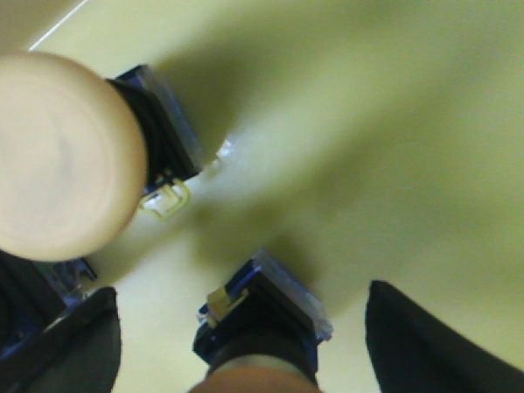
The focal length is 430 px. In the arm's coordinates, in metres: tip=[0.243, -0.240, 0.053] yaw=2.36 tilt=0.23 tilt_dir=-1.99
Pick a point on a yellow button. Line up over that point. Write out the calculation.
Yellow button: at (56, 153)
Spot straight below the gripper: (252, 318)
Gap right in the picture ≈ -0.030 m
Gap up in the picture ≈ 0.046 m
Picture right, in the arm's axes = (cos(yaw), sin(yaw)) = (cos(2.36), sin(2.36)) = (-0.710, 0.704)
Picture up, in the arm's axes = (-sin(yaw), cos(yaw)) = (-0.704, -0.710)
Move = gap right × picture right + gap up × picture up = -0.030 × (-0.710, 0.704) + 0.046 × (-0.704, -0.710) = (-0.011, -0.054) m
Target = tip + move = (0.243, -0.240) + (-0.011, -0.054) = (0.232, -0.294) m
Length of the move = √((-0.011)² + (-0.054)²) = 0.055 m
Lined up before moving (within 0.02 m)? 0.055 ≥ 0.02, so no
